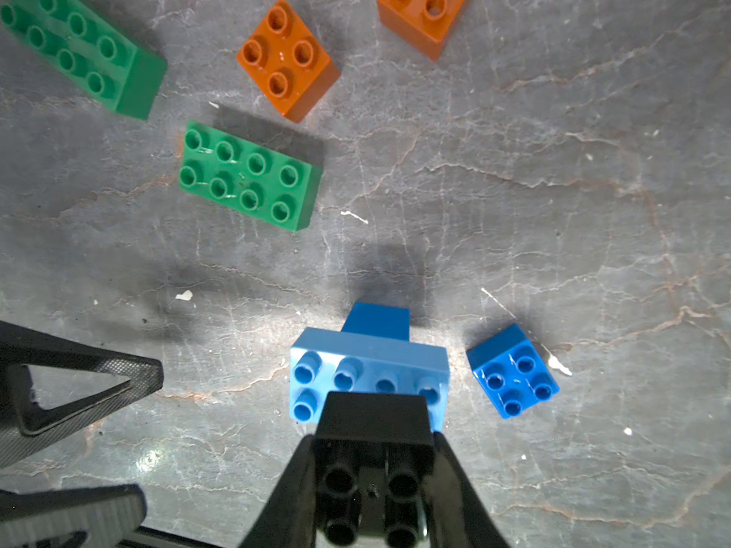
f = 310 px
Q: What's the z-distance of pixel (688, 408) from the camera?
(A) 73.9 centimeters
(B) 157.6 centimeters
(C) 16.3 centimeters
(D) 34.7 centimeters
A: C
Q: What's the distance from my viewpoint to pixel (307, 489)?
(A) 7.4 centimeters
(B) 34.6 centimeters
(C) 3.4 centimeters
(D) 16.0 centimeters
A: A
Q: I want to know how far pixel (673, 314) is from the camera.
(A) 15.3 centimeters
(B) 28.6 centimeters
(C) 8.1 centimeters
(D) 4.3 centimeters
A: A
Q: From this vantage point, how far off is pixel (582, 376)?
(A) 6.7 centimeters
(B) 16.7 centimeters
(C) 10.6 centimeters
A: B
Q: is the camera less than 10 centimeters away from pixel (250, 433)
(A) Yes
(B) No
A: B
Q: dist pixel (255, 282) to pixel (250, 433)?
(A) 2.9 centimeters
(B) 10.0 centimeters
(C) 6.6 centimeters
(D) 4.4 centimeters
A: B
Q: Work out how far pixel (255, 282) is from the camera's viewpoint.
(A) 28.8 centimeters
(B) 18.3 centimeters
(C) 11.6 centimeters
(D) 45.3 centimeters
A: B
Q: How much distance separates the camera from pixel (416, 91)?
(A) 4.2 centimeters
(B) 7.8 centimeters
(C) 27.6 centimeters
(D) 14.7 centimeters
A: D
